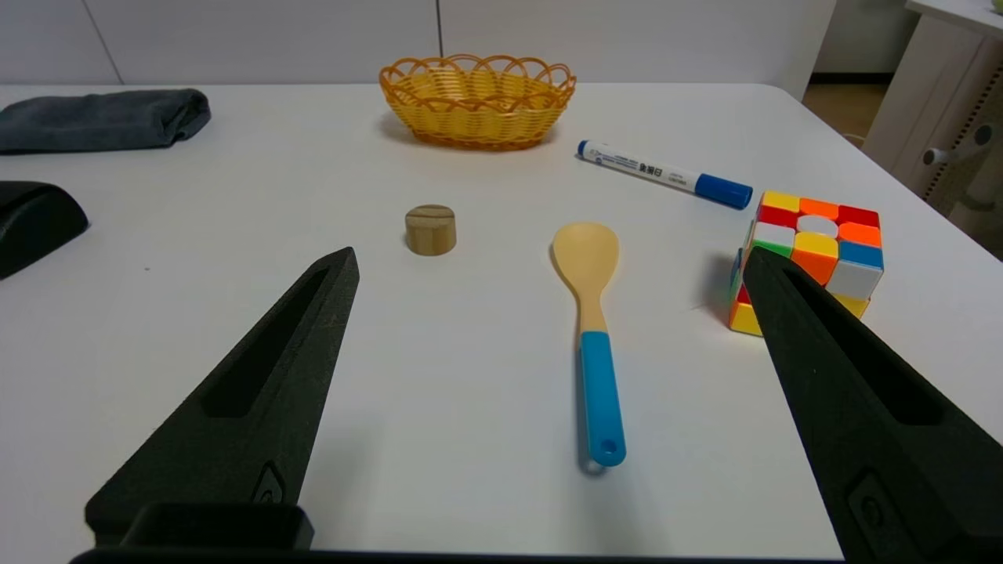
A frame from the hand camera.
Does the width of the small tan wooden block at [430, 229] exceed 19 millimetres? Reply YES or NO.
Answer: YES.
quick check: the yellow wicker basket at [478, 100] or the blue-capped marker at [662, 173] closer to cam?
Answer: The blue-capped marker.
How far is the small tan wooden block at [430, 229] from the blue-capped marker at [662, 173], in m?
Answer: 0.193 metres.
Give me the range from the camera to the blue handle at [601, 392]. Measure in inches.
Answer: 8.8 inches.
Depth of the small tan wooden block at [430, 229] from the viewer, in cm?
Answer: 31.9 centimetres.
